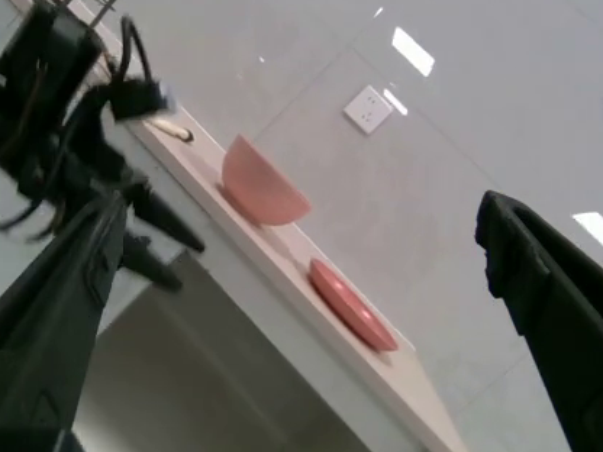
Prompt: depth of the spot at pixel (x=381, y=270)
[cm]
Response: Roughly 111.7 centimeters

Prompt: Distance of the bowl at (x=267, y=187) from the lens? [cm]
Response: Roughly 58.7 centimeters

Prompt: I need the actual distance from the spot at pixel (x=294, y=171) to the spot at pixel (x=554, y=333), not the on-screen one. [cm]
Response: Roughly 106.0 centimeters

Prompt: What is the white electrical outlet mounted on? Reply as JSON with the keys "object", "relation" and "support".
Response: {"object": "white electrical outlet", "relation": "on", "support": "wall"}

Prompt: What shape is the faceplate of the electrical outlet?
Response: Square

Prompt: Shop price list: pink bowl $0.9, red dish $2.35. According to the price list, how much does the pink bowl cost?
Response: $0.9

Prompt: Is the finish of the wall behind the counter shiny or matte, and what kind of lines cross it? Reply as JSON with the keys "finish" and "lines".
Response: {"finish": "shiny", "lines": "straight seams between tiles"}

